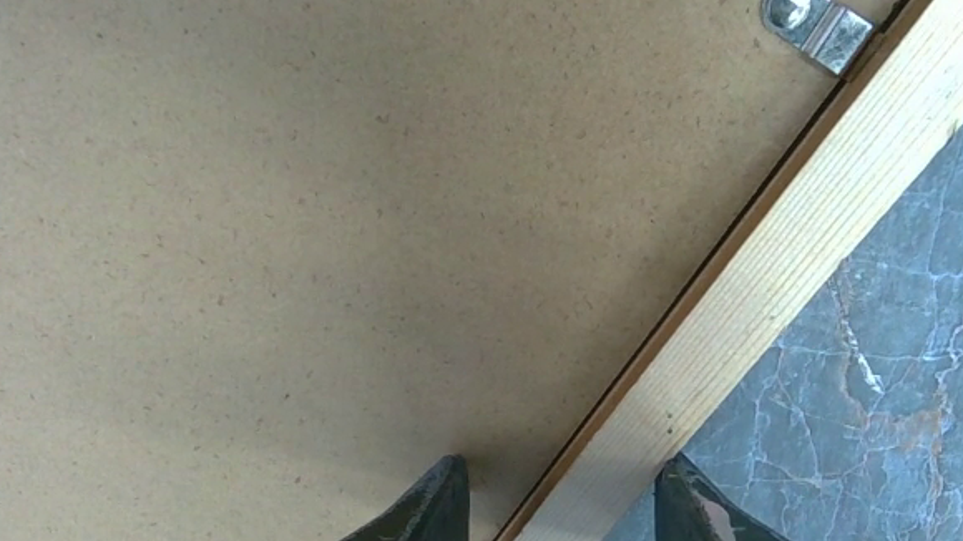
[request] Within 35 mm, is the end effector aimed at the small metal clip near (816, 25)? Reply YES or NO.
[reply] NO
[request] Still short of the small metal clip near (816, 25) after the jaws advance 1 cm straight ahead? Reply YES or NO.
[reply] YES
